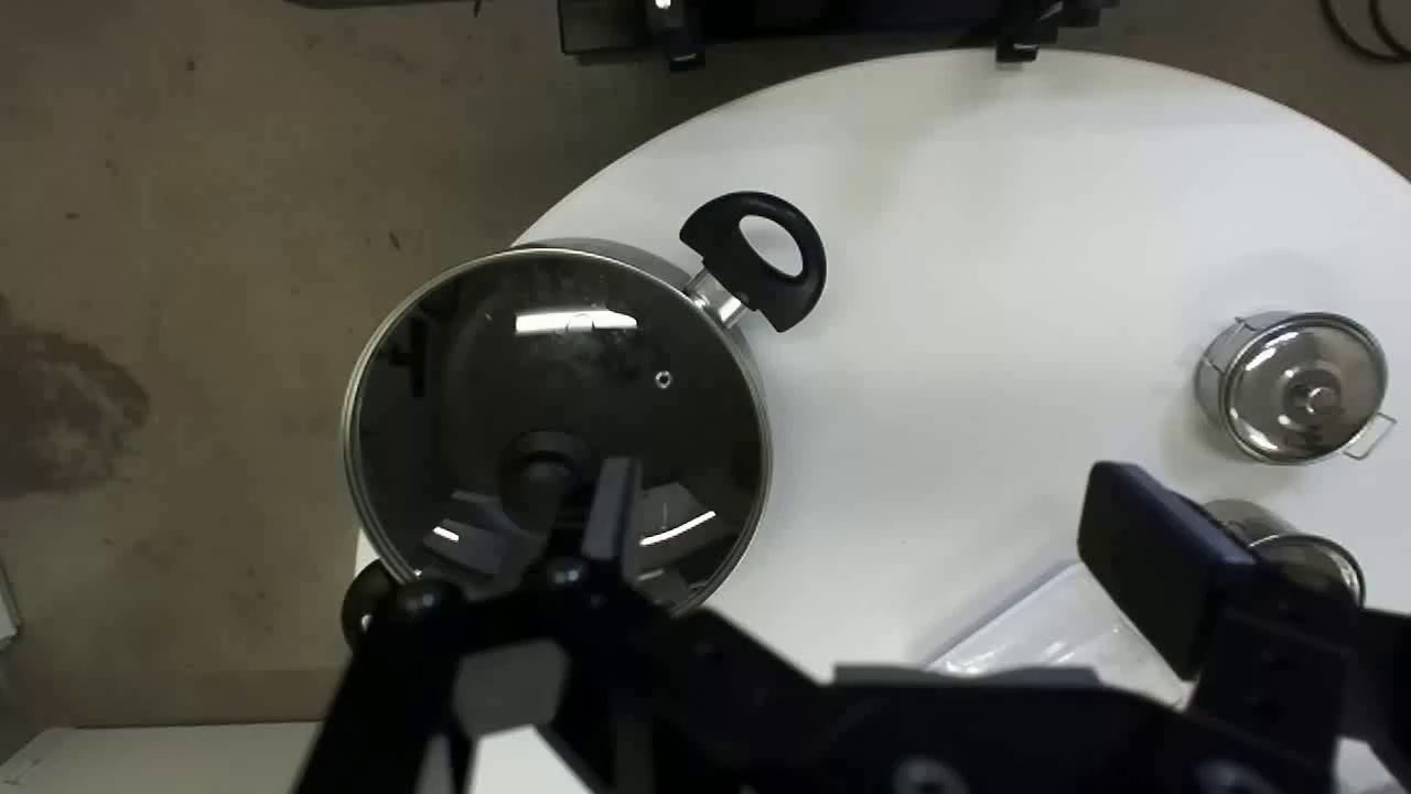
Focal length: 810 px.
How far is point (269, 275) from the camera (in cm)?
129.1
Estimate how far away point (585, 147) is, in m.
1.203
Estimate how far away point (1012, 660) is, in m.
0.624
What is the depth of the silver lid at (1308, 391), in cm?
53.0
